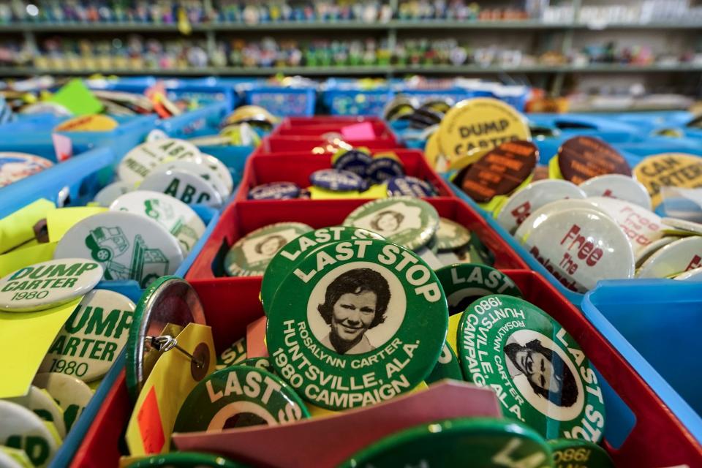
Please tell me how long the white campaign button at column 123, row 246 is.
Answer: 5.5 cm.
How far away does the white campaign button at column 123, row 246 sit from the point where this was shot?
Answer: 21.6 cm.
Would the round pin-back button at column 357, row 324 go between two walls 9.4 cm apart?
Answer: Yep.
